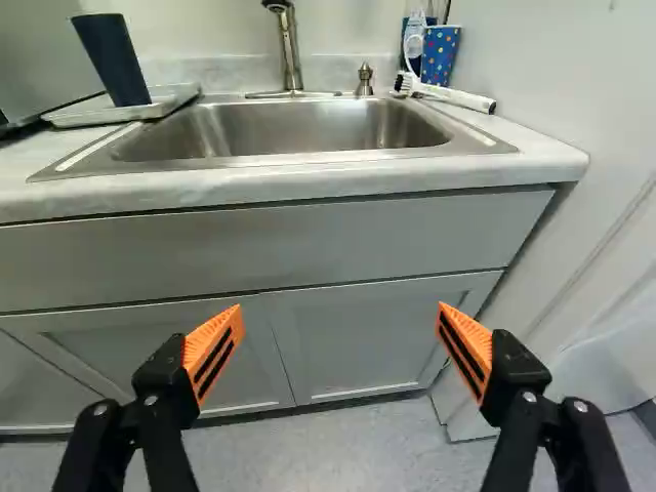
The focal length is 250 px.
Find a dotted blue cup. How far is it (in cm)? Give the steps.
Location: (441, 40)
Edge pixels: (423, 51), (455, 56)
Apparent span = √((455 - 423)² + (56 - 51)²) = 32 px
True span ≈ 8.4 cm
Depth = focal length · true span / apparent span = 250 · 8.4 / 32 = 65.6 cm
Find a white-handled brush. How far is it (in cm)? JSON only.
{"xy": [408, 84], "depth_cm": 65.0}
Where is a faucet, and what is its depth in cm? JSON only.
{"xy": [294, 84], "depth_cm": 65.8}
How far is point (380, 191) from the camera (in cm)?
32.5
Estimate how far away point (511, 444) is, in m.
0.088
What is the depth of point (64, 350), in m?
0.495
